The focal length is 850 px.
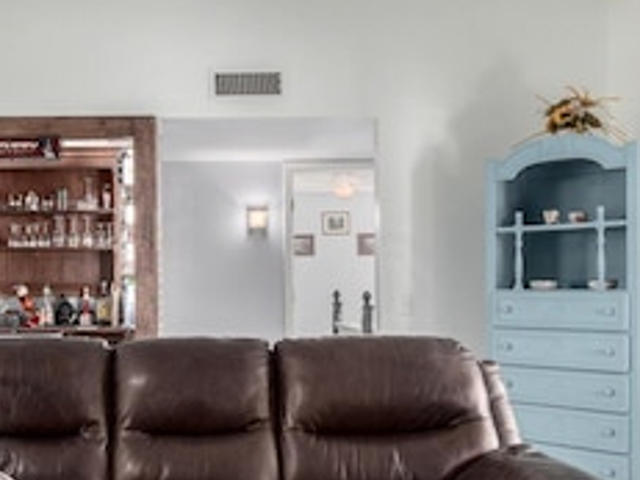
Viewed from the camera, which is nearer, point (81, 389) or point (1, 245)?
point (81, 389)

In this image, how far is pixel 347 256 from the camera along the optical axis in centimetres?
910

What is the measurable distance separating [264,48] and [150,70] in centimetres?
74

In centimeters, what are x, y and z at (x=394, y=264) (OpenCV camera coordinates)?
(44, 17, 561)

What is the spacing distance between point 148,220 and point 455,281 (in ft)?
6.58

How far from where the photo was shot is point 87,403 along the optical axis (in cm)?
290

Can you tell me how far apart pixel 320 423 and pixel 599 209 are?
2518 millimetres

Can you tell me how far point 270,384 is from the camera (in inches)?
122

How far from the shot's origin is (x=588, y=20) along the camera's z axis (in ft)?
19.4

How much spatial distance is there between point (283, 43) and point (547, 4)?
169 cm

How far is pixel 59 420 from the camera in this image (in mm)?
2862

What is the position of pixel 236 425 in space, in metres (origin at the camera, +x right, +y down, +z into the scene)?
(-0.30, 0.66, 2.99)

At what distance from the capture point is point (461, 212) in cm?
573

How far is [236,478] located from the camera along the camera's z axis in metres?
2.86

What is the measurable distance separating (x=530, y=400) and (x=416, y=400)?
7.08 ft

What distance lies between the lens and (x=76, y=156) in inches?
222

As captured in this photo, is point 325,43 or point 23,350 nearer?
point 23,350

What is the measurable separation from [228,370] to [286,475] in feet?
1.38

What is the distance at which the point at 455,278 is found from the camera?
224 inches

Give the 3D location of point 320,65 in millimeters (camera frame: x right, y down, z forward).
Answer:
(-35, -1107, 5605)
